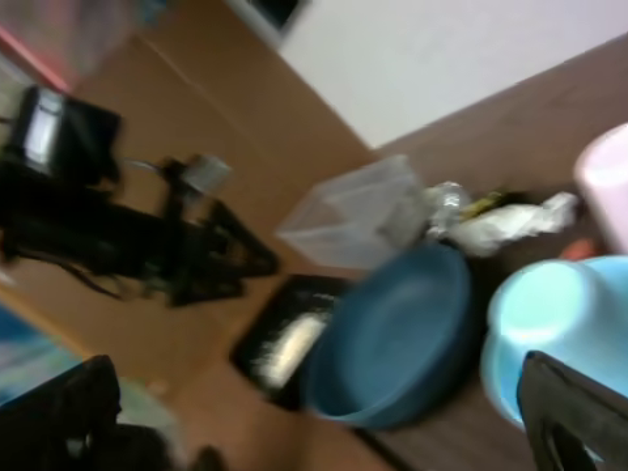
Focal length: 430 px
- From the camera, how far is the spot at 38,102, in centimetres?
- 30.1 cm
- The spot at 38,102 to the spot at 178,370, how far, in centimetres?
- 81.2 cm
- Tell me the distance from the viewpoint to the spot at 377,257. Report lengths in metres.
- 0.589 m
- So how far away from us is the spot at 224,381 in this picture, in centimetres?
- 78.6 cm
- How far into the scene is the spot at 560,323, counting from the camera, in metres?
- 0.206 m
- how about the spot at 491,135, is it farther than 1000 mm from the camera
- no
